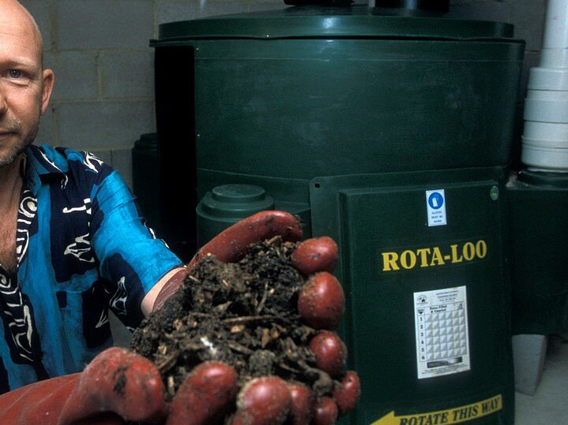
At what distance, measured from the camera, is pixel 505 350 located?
1.58 m

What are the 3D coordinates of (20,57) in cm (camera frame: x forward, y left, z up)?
(88, 47, 28)

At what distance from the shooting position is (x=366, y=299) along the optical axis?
1391 millimetres

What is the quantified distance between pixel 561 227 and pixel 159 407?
1.52 metres

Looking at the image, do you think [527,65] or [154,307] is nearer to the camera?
[154,307]

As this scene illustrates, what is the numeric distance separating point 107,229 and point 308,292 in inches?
23.0

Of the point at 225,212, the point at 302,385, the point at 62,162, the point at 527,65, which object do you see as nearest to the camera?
the point at 302,385

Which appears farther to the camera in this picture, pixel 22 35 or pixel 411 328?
pixel 411 328

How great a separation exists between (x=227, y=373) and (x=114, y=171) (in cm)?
79

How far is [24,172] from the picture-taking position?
1.03 metres

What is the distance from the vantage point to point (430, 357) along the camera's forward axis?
1453 mm

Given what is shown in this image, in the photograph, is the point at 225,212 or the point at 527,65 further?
the point at 527,65

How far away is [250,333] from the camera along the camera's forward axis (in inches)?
23.9

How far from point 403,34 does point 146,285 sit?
88 centimetres

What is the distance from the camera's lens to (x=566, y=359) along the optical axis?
2.02 m

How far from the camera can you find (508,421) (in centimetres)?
160

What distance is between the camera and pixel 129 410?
0.49 m

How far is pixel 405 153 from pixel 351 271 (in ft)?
1.11

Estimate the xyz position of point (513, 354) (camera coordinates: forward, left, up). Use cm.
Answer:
(180, -74, -46)

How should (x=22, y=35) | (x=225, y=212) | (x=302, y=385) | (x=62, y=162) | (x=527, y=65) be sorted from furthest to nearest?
1. (x=527, y=65)
2. (x=225, y=212)
3. (x=62, y=162)
4. (x=22, y=35)
5. (x=302, y=385)

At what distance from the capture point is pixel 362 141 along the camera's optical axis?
1.36m

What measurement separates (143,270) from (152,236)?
0.10 meters

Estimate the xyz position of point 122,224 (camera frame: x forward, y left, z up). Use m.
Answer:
(1.06, 0.34, -0.02)
